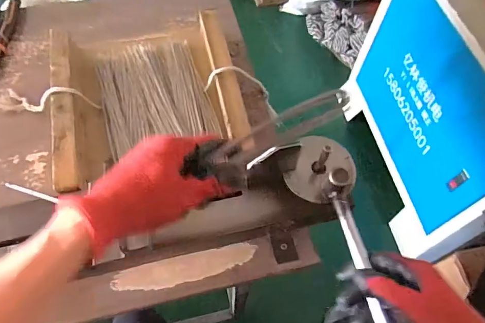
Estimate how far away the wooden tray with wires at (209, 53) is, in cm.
57.9
